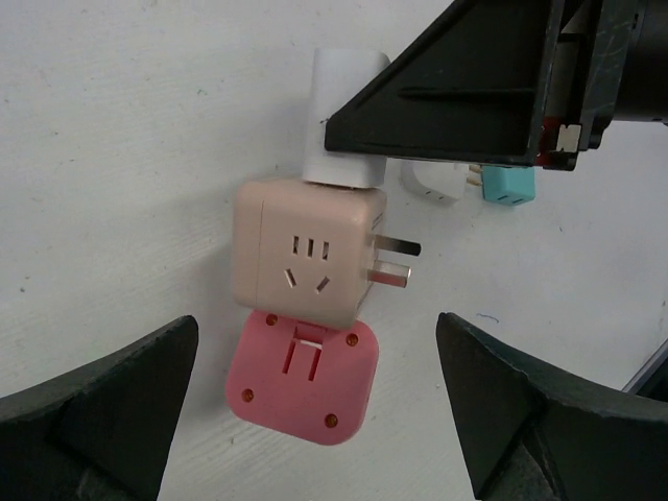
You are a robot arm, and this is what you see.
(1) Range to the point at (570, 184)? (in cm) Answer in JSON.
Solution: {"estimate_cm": 41.6}
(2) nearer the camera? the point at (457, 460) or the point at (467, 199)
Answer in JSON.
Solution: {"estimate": "point at (457, 460)"}
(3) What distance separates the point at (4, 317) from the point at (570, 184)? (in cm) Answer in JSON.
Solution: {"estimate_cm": 47.1}
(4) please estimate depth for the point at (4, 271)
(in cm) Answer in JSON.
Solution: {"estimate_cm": 20.6}
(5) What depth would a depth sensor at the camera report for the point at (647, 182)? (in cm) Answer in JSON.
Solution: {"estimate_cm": 48.0}
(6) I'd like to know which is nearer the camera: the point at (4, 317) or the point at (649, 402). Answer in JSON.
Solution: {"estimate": "point at (649, 402)"}
